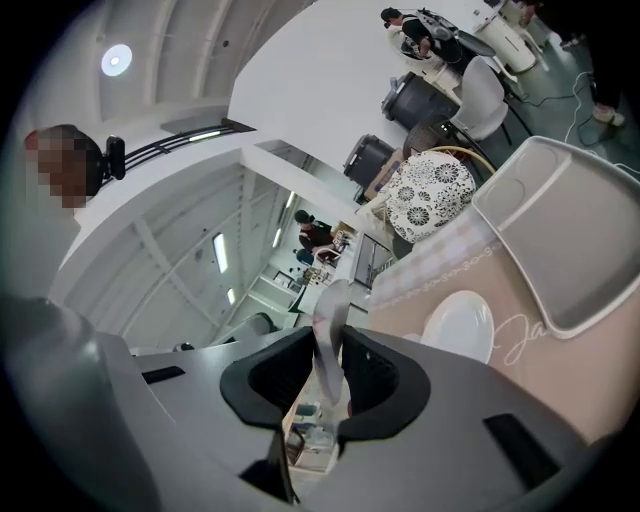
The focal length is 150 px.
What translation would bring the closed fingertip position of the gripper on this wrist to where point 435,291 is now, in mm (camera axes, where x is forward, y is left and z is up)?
(160, -233, -22)

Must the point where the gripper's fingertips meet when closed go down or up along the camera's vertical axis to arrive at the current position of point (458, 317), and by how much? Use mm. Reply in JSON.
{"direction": "down", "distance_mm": 47}

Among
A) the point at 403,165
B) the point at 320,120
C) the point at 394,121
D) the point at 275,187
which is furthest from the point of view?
the point at 275,187

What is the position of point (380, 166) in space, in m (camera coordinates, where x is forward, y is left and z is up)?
(1.437, -0.591, 0.949)

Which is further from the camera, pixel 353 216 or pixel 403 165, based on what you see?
pixel 353 216

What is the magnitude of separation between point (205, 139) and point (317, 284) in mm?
3969

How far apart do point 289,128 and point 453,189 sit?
259.1 centimetres

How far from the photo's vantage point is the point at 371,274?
1360 millimetres

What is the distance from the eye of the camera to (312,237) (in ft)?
6.164

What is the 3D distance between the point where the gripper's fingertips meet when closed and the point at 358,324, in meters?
2.242

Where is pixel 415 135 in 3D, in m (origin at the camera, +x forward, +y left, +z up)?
(1.023, -0.805, 1.069)

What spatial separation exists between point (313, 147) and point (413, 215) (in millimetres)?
2256

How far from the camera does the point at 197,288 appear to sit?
94.95 inches

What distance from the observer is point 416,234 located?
61.7 cm

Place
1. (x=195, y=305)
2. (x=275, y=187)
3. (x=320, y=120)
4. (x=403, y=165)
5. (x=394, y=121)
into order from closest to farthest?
(x=403, y=165)
(x=394, y=121)
(x=320, y=120)
(x=195, y=305)
(x=275, y=187)

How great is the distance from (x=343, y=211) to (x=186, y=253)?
233.8 cm

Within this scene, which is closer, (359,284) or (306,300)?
(359,284)

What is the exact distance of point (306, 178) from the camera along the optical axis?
1705 mm

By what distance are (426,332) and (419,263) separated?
0.607ft

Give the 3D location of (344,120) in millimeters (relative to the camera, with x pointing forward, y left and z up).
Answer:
(1726, -272, 1913)

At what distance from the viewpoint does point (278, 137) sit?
83.85 inches

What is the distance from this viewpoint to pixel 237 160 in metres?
1.617

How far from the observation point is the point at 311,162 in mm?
4310

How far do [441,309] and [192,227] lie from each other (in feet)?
8.745

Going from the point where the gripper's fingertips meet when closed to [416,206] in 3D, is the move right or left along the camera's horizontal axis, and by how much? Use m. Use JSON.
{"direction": "right", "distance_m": 0.400}

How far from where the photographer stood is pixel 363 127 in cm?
172.3

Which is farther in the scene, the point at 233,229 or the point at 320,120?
the point at 233,229
